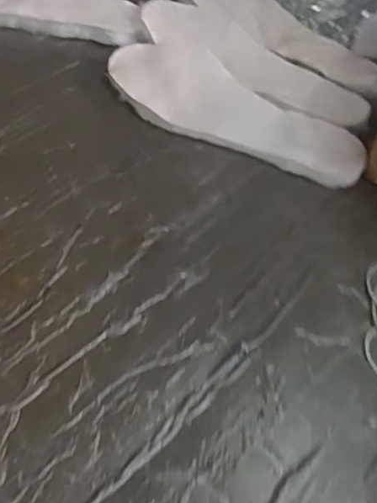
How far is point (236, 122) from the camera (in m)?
0.494
